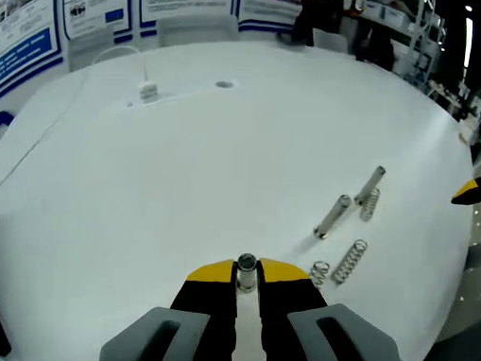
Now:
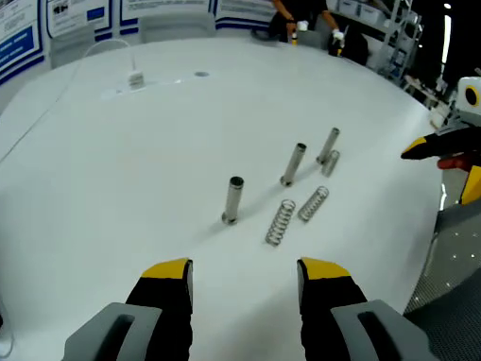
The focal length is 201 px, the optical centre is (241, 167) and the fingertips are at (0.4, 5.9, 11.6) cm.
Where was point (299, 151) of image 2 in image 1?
[341, 206]
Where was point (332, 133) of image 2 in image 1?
[376, 173]
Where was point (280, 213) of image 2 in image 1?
[311, 275]
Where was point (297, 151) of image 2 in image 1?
[339, 206]
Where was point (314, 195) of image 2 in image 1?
[351, 250]
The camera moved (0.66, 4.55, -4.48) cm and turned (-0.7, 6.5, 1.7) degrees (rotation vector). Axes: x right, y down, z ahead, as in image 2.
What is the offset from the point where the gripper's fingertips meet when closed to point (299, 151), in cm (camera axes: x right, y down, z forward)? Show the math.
Same point in image 1: (341, 206)
Lens distortion: too large to triangulate
Depth ≈ 20.4 cm
Right of the camera = (x - centre x) × depth / focal length = (299 - 241) × 20.4 / 201 = 5.9 cm
Down from the camera = (y - centre y) × depth / focal length = (151 - 167) × 20.4 / 201 = -1.6 cm
From the fingertips = (right, down, depth) - fingertips = (5.9, -1.6, 20.4) - (0.4, 5.9, 11.6) = (5.5, -7.5, 8.8) cm
Between the fingers? no
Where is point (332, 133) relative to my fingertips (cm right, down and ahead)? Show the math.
Same point in image 1: (376, 173)
Lens distortion: too large to triangulate
Depth ≈ 24.7 cm
Right of the camera ≈ 12.1 cm
Down from the camera ≈ -4.5 cm
From the fingertips = (right, down, depth) - fingertips = (12.1, -4.5, 24.7) - (0.4, 5.9, 11.6) = (11.7, -10.4, 13.1) cm
Between the fingers? no
